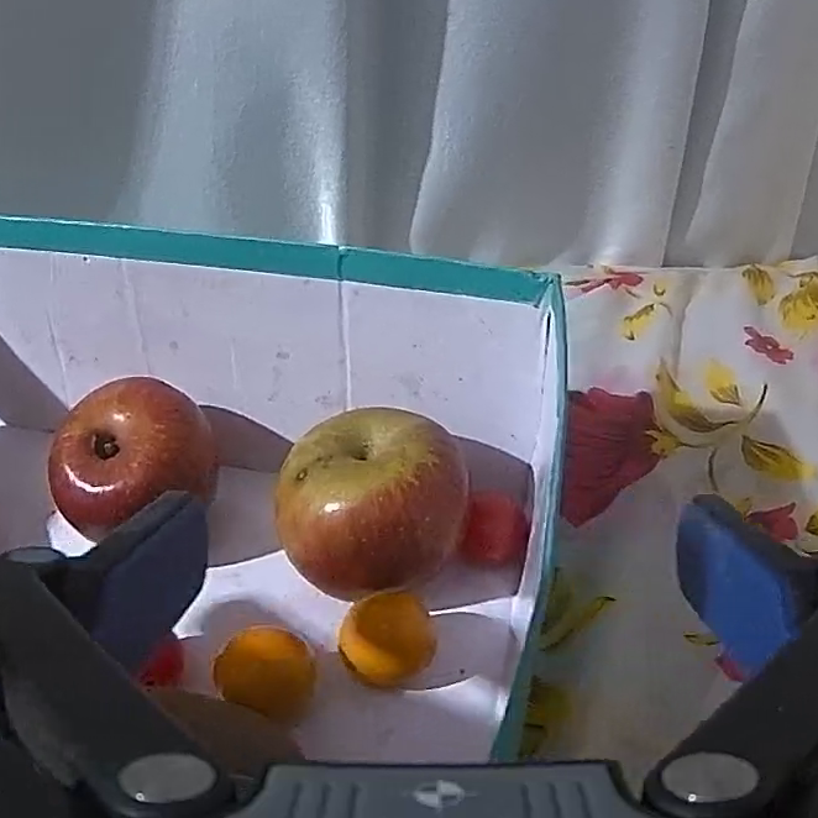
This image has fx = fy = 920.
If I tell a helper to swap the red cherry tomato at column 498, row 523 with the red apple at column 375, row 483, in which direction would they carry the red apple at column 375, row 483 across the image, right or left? Right.
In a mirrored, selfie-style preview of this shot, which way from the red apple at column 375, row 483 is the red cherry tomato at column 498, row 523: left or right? Left.
